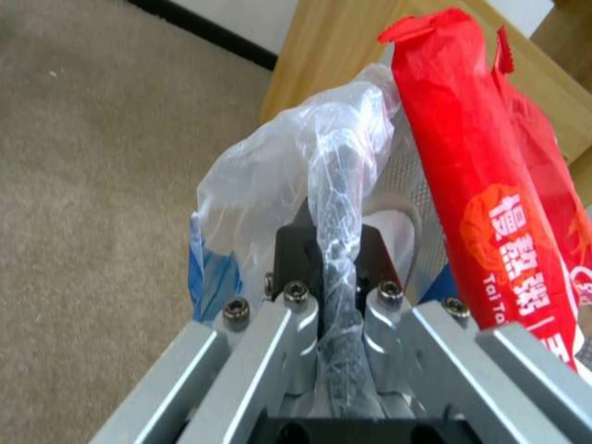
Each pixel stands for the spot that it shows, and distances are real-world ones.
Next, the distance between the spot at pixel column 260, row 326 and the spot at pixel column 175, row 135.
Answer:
Roughly 73.7 cm.
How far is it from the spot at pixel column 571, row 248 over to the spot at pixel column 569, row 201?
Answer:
Roughly 1.8 cm.
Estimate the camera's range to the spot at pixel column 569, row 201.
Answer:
Roughly 15.6 cm.
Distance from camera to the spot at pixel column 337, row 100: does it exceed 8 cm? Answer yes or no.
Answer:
Yes.
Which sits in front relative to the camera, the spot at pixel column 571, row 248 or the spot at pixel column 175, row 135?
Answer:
The spot at pixel column 571, row 248.
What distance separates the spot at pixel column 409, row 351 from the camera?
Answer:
Roughly 8.7 cm.
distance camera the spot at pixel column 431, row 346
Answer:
Roughly 7.7 cm.
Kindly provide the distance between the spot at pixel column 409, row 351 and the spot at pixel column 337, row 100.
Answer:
Roughly 8.8 cm.
